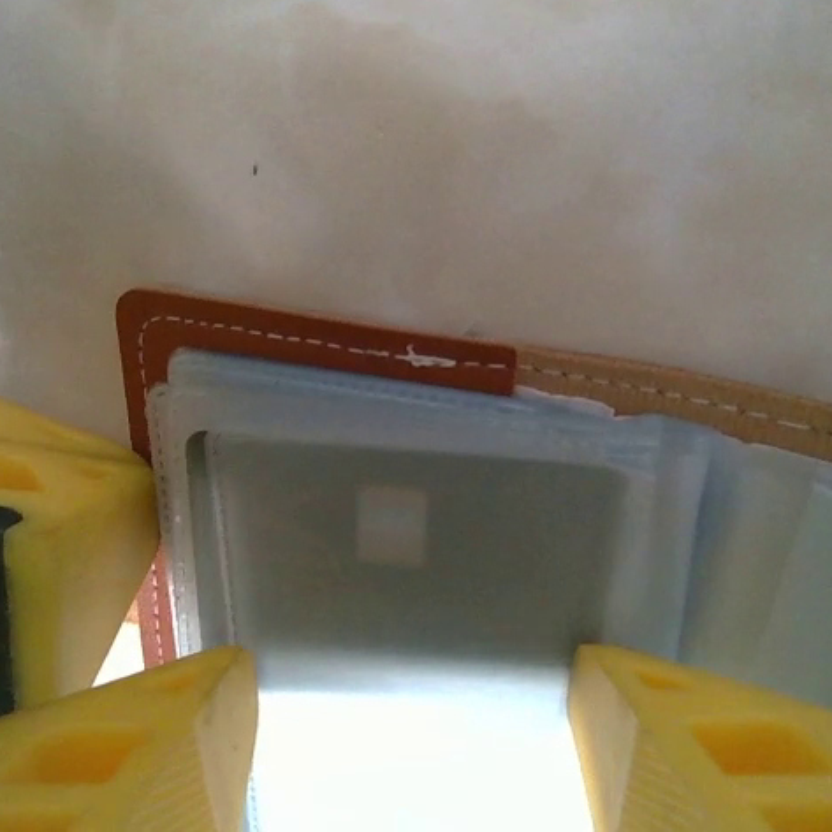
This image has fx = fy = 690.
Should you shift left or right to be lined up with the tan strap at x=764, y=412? Right.
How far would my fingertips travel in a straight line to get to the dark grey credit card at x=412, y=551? 1.7 cm.
